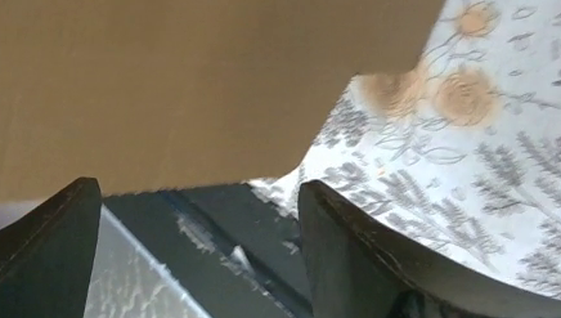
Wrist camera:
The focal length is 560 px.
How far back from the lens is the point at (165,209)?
476 millimeters
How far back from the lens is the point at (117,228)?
538 millimeters
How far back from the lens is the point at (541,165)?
272 millimeters
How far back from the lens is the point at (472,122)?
290 millimeters
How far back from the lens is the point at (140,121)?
209 millimeters
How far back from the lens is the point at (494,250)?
292 millimeters
